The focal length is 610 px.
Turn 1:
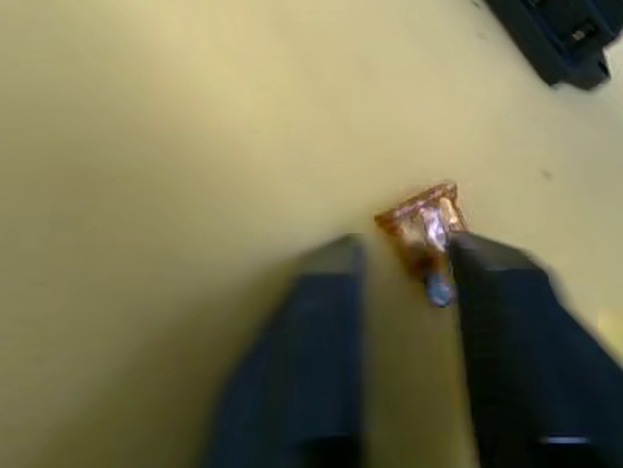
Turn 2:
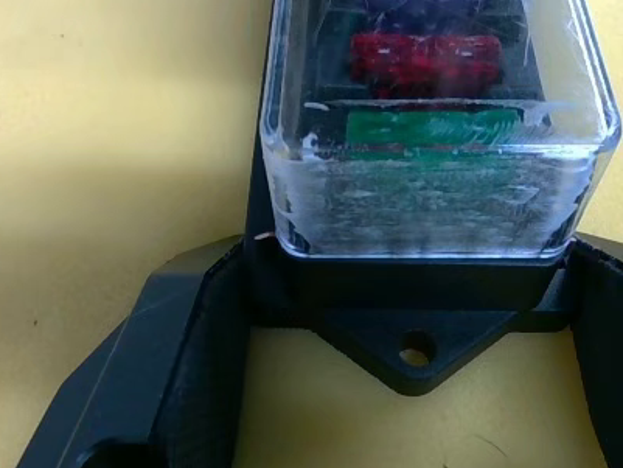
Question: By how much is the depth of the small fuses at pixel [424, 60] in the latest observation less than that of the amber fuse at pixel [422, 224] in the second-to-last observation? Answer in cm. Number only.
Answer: 4

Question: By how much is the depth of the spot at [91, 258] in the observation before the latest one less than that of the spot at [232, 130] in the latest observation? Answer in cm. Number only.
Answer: 4

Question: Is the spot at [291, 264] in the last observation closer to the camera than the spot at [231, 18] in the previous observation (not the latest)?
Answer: yes

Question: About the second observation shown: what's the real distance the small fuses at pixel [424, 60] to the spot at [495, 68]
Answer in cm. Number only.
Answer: 1

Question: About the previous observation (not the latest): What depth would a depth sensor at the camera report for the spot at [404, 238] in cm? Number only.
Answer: 11

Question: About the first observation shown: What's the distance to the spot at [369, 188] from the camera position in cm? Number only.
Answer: 11

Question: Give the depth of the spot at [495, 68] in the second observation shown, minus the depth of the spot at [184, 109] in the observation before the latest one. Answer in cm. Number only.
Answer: -2

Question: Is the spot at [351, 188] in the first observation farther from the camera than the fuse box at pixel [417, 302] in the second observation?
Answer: yes

